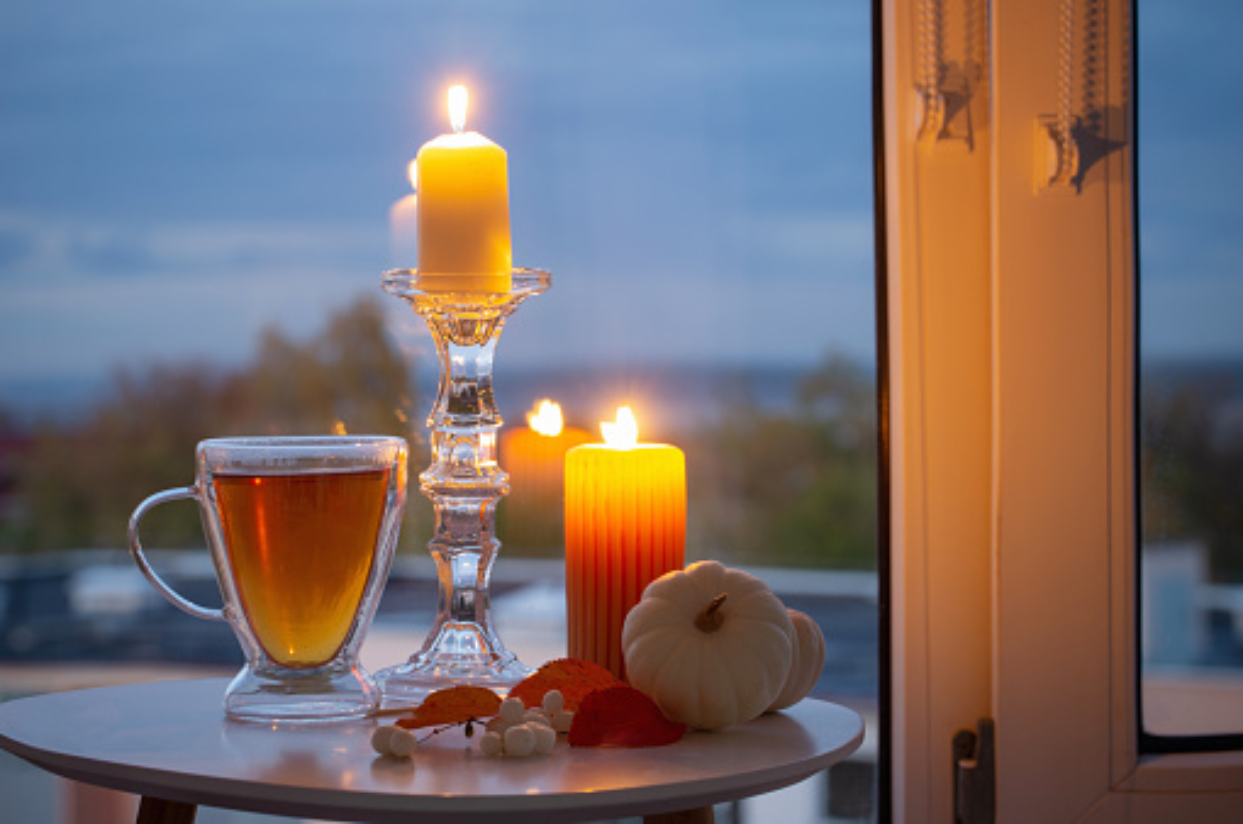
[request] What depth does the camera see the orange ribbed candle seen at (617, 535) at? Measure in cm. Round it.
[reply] 89 cm
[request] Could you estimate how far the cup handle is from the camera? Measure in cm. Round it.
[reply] 87 cm
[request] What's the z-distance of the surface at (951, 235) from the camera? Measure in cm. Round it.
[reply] 105 cm
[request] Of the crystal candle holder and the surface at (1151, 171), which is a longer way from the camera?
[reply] the surface at (1151, 171)
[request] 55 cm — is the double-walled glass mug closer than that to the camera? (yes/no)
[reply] no
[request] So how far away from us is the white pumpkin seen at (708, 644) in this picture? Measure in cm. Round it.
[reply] 81 cm
